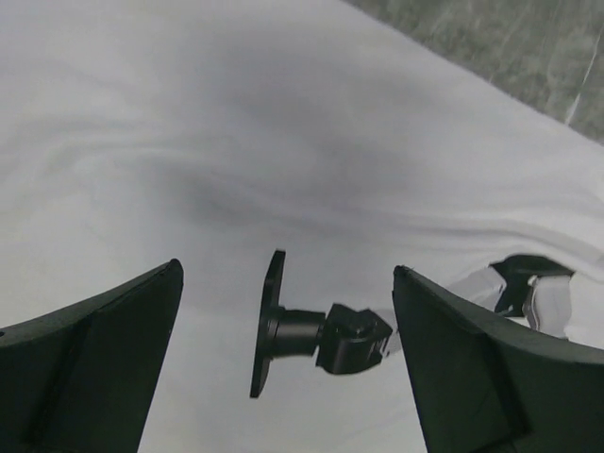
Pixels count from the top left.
estimated 3D distance, pixel 432,122 to pixel 391,331 (cm): 14.8
pixel 370,17 camera range (cm): 19.0
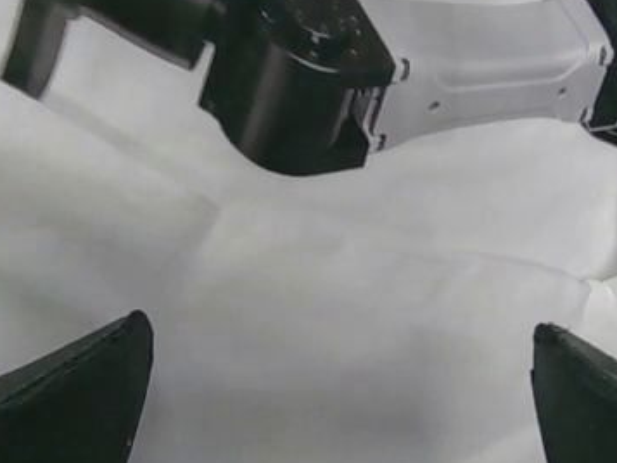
estimated 3D distance, pixel 289,33 to pixel 318,342 (cm): 8.8
pixel 318,342 camera range (cm): 19.7
